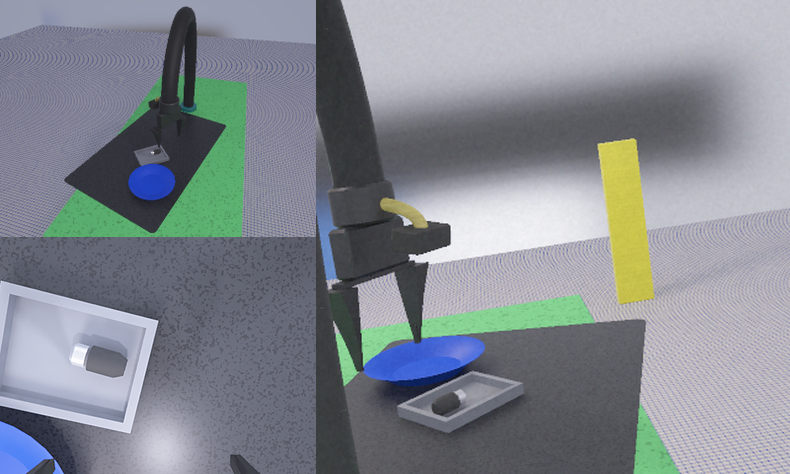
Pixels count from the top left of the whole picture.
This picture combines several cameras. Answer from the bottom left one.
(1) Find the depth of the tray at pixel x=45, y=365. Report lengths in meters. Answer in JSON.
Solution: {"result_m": 0.199}
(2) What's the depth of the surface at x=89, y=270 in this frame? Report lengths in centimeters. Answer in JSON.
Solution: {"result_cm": 19.4}
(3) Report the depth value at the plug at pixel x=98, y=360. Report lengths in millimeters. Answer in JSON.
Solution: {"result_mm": 180}
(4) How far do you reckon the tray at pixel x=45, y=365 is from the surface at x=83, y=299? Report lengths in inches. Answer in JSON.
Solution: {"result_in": 2.4}
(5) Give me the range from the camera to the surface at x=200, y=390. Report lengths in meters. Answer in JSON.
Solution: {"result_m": 0.212}
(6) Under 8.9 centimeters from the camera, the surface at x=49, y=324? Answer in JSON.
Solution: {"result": false}
